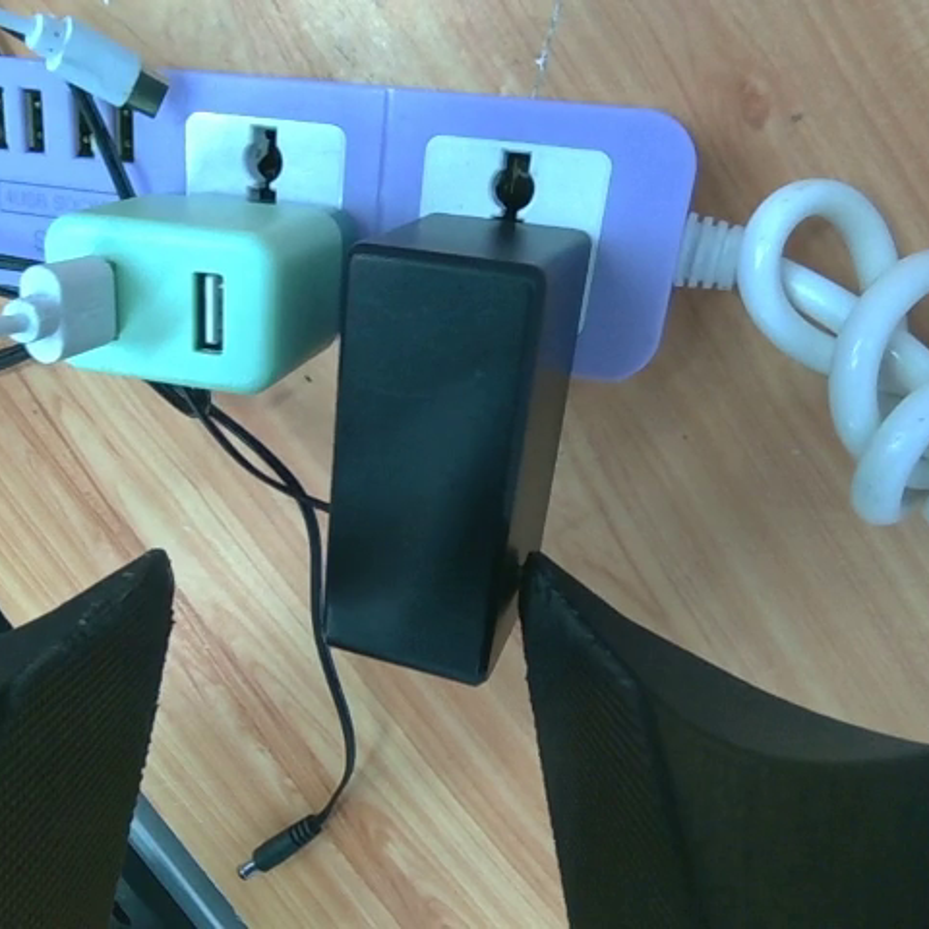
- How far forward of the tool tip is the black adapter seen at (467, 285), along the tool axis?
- Approx. 1.2 cm
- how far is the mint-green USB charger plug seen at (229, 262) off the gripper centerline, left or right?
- Left: 1.6 cm
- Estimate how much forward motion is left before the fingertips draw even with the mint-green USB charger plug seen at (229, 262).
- Approx. 2.1 cm
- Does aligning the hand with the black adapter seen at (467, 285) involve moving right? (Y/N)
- Y
